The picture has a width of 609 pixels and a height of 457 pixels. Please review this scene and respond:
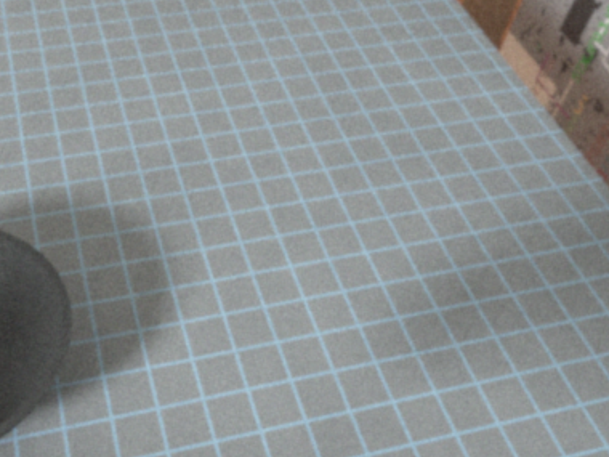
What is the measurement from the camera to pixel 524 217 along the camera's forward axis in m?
0.32

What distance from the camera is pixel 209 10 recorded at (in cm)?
38.7

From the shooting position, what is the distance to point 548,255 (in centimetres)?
30.7

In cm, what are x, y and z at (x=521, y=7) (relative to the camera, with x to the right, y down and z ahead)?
(17.2, -17.9, 63.0)

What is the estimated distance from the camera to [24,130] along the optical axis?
311mm

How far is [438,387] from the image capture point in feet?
0.85

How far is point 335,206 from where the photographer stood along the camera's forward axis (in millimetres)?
308

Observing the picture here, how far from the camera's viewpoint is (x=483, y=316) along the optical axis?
28.2 centimetres

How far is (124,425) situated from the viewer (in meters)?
0.23

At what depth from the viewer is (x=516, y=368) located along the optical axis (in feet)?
0.88

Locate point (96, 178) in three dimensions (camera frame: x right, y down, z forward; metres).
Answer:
(-0.088, -0.021, 0.299)
